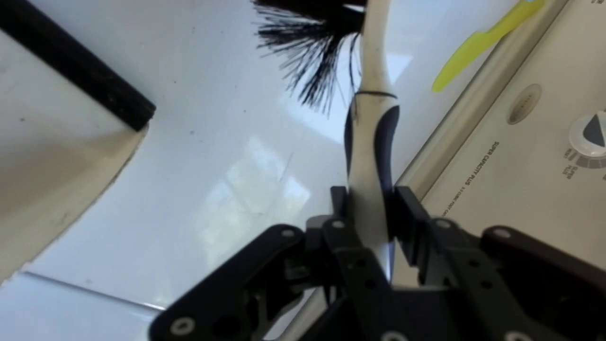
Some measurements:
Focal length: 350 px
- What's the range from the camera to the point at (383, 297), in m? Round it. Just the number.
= 0.08
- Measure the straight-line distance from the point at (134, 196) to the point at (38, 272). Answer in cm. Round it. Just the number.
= 7
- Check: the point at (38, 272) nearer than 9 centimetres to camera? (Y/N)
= N.
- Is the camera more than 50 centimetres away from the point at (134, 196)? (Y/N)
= N.
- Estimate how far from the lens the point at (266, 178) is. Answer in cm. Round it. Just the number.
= 26
